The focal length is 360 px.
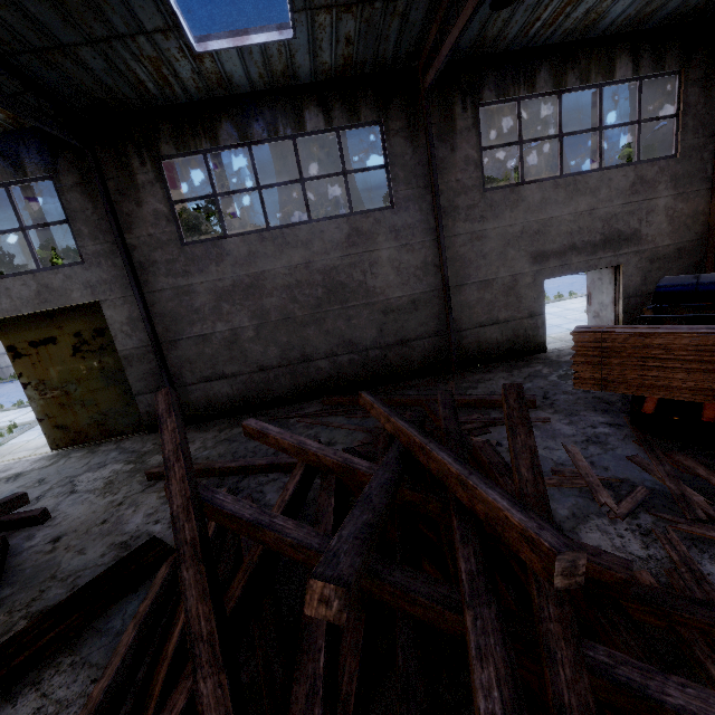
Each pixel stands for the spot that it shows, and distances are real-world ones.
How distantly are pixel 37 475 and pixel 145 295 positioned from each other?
520 centimetres

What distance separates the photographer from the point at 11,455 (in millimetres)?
10898

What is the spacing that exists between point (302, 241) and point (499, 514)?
8297mm

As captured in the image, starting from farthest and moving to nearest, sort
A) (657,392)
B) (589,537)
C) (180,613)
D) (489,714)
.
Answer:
(657,392)
(589,537)
(180,613)
(489,714)

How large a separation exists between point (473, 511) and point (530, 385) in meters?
6.62

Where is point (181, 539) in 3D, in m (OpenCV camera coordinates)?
(-1.74, 1.80, 3.54)

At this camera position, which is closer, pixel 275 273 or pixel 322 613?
pixel 322 613

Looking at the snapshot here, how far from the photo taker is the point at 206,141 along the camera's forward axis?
28.2ft

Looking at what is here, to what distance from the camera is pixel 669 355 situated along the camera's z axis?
4.85 meters

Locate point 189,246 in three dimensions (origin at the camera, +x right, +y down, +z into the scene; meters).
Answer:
(-4.30, -2.84, 9.14)

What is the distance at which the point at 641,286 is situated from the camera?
10.6 meters

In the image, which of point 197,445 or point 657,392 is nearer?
point 657,392

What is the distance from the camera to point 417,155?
30.0 feet

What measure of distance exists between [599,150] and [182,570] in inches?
502

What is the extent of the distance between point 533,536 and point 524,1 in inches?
393

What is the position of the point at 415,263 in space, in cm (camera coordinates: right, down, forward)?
(158, -259, 981)

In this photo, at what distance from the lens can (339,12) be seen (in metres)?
6.64

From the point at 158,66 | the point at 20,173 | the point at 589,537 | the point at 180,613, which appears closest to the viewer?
the point at 180,613

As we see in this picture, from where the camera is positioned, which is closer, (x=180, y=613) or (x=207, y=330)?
(x=180, y=613)

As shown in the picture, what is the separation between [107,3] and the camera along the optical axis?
5.60 metres

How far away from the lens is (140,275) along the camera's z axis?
9195mm

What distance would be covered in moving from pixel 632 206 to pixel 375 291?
24.9ft

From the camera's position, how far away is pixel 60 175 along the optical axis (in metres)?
8.48
